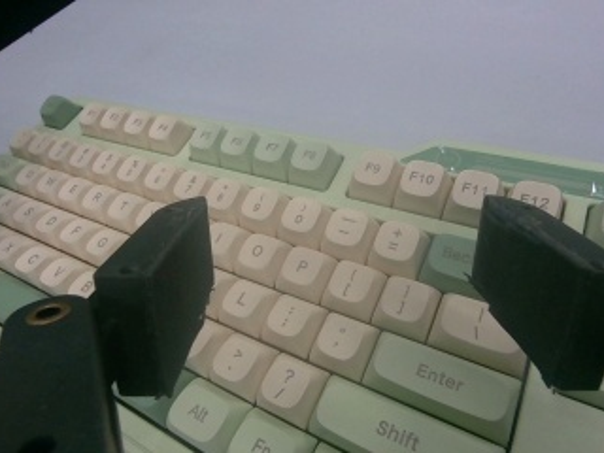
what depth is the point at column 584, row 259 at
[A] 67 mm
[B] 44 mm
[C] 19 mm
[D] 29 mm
A
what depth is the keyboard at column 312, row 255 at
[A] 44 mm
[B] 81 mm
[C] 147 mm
C
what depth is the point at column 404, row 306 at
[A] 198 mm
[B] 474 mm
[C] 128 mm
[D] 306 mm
C
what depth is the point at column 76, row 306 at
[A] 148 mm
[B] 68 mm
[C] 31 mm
B
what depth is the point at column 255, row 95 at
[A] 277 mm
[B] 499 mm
A
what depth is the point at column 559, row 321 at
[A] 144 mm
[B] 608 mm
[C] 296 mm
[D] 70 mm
D
